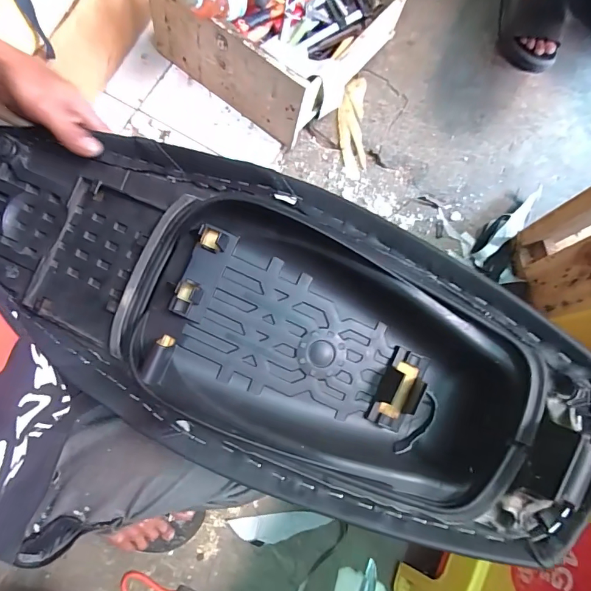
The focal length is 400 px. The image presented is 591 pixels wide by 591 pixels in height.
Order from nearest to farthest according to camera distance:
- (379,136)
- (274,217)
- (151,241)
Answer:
(274,217) < (151,241) < (379,136)

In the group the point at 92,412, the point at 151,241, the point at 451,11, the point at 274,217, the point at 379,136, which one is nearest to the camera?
the point at 274,217

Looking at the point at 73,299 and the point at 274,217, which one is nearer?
the point at 274,217

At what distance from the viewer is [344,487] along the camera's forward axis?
0.321 metres

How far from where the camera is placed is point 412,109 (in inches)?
35.61

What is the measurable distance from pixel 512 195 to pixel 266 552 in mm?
826

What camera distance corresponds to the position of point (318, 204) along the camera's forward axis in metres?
0.378

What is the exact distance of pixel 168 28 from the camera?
778 mm

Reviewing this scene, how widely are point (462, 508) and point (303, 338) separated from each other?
18.6cm

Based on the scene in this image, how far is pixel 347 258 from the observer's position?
0.352 metres

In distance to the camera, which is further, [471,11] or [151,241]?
[471,11]

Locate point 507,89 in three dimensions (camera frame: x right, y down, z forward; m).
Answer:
(0.461, -0.445, 0.944)

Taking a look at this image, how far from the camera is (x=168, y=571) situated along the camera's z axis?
2.005 feet

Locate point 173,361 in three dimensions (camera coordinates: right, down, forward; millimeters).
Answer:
(-114, 62, 363)

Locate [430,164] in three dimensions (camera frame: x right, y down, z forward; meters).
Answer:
(0.279, -0.270, 0.880)

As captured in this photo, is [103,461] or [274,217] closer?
[274,217]

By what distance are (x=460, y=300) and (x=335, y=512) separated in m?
0.201

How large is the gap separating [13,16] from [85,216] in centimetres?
35.7

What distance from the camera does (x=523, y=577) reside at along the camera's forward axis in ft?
1.506

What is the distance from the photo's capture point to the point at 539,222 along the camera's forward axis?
75.0 cm

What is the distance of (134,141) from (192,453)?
1.051 feet

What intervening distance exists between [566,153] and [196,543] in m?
1.079

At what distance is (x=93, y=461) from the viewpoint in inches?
16.27
